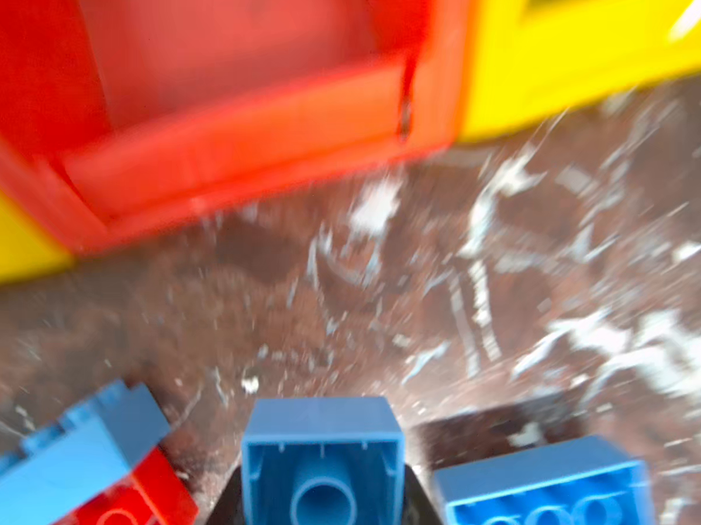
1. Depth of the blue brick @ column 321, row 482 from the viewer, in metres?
Estimated at 0.08 metres.
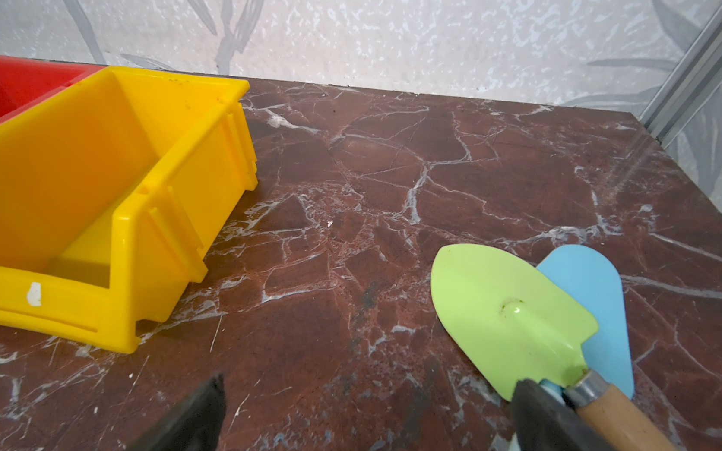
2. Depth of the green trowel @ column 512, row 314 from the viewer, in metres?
Estimated at 0.17 metres.
